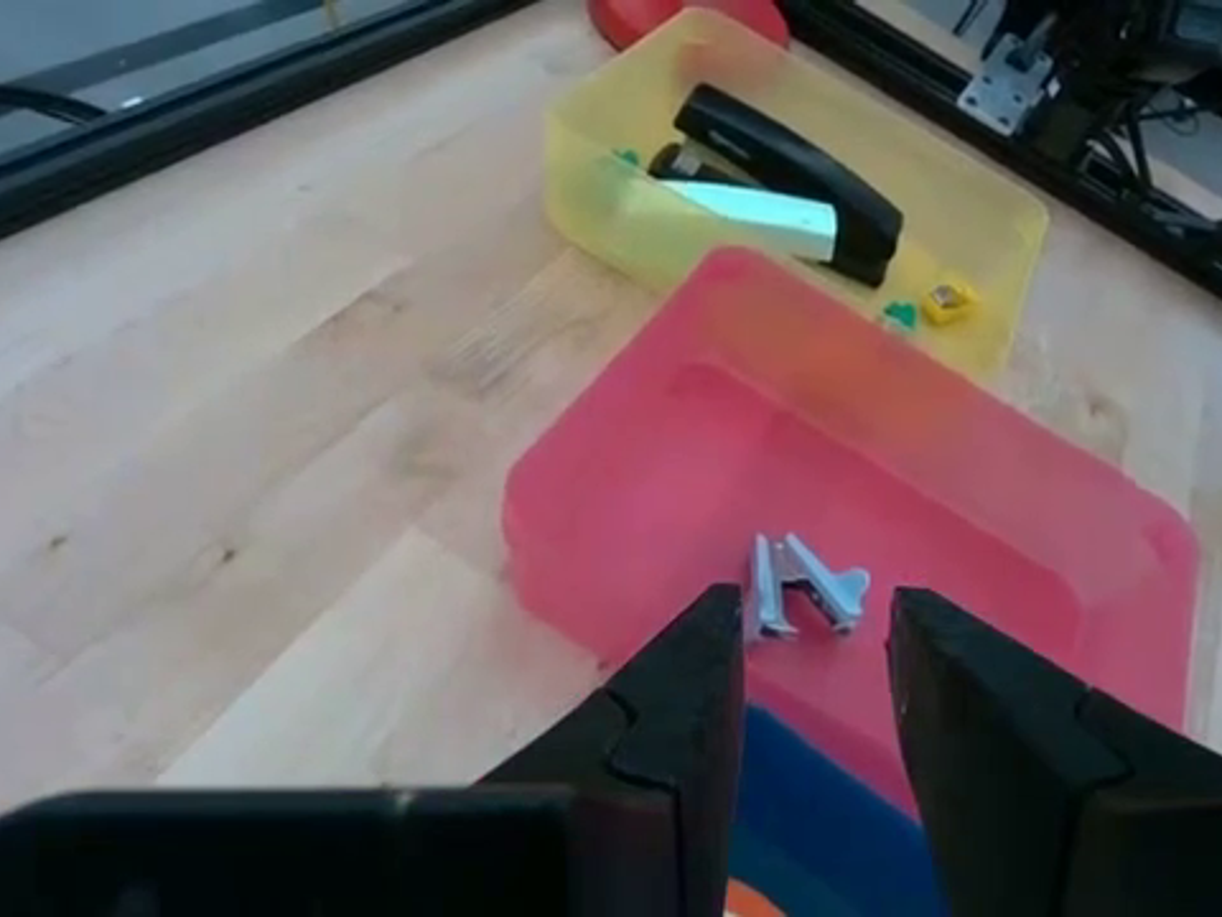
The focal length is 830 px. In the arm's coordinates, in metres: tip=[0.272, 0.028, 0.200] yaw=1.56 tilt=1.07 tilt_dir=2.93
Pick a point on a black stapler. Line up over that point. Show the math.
Black stapler: at (719, 123)
Spot straight below the gripper: (539, 912)
Error right in the picture ≈ 0.029 m
Error up in the picture ≈ 0.384 m
Picture right, in the arm's axes = (cos(yaw), sin(yaw)) = (cos(1.56), sin(1.56)) = (0.011, 1.000)
Picture up, in the arm's axes = (-sin(yaw), cos(yaw)) = (-1.000, 0.011)
Move = error right × picture right + error up × picture up = 0.029 × (0.011, 1.000) + 0.384 × (-1.000, 0.011) = (-0.384, 0.033) m
New position = tip + move = (0.272, 0.028) + (-0.384, 0.033) = (-0.112, 0.061) m
Distance to move = √((-0.384)² + 0.033²) = 0.385 m
Lined up before moving (within 0.02 m)? 0.385 ≥ 0.02, so no
